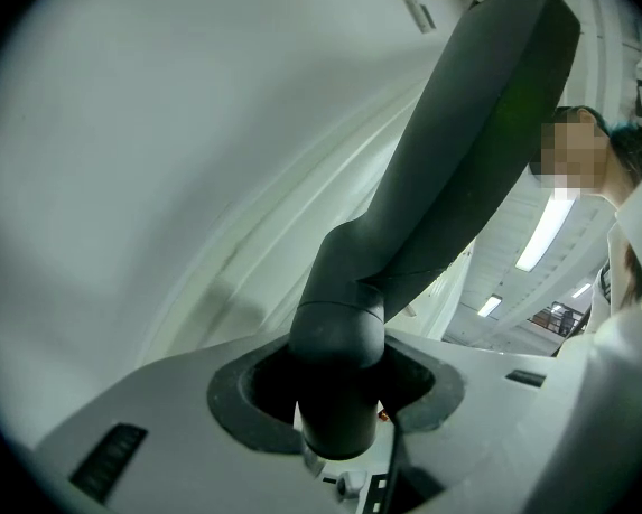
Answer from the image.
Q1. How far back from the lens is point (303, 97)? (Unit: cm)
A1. I'd say 11.2 cm.

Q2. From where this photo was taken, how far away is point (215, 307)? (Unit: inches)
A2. Depth: 4.4 in.

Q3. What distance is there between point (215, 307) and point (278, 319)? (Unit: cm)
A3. Estimated: 8.5 cm.

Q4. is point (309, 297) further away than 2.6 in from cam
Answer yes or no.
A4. yes

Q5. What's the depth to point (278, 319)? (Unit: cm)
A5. The depth is 18.5 cm.

